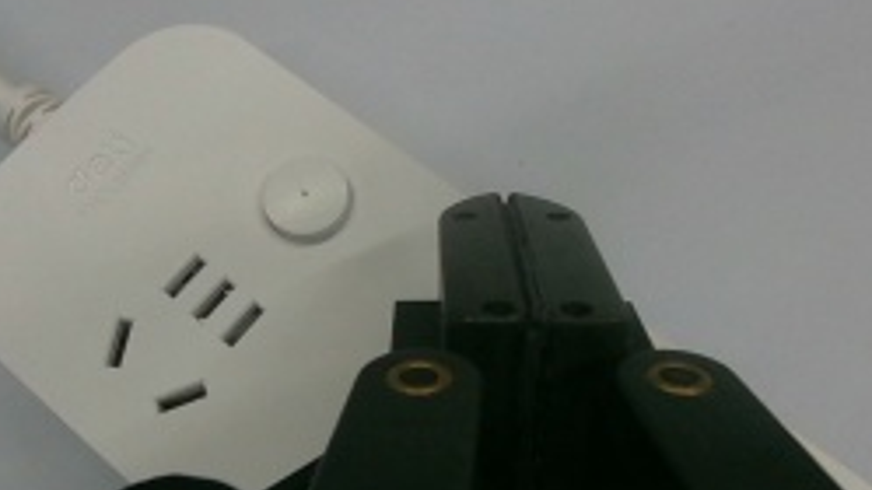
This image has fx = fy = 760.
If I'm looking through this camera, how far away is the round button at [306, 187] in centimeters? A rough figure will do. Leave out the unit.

12

